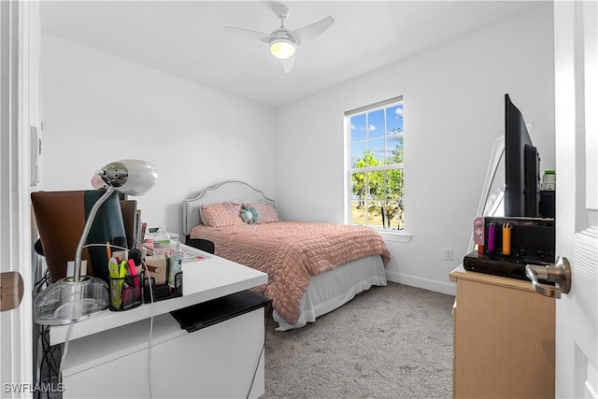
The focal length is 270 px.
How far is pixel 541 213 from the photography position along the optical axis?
60.7 inches

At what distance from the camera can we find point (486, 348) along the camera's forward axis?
3.42 ft

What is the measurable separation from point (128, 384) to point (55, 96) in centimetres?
311

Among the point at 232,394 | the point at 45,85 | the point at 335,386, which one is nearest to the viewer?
the point at 232,394

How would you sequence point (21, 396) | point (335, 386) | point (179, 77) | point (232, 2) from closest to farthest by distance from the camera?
point (21, 396) < point (335, 386) < point (232, 2) < point (179, 77)

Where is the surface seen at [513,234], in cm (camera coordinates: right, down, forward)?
(88, 14, 112)

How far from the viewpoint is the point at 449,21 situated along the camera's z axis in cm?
250

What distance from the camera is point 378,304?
2637 mm

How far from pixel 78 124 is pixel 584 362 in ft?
12.6

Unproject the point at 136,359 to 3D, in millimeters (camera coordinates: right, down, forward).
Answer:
(-525, 517, 883)

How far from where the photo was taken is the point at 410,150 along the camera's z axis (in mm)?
3146

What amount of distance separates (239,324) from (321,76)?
3263mm

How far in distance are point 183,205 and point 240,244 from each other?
57.5 inches

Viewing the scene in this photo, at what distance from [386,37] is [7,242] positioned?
123 inches

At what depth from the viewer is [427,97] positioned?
299 centimetres

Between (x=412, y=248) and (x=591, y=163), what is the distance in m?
2.95

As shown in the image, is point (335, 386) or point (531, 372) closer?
point (531, 372)

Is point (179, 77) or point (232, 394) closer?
point (232, 394)

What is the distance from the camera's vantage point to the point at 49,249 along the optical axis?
0.84 meters

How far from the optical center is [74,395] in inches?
31.1

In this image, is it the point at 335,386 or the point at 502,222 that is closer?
the point at 502,222

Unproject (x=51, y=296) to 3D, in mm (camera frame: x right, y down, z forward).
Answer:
(-692, 272, 764)

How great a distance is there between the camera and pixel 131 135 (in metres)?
3.26
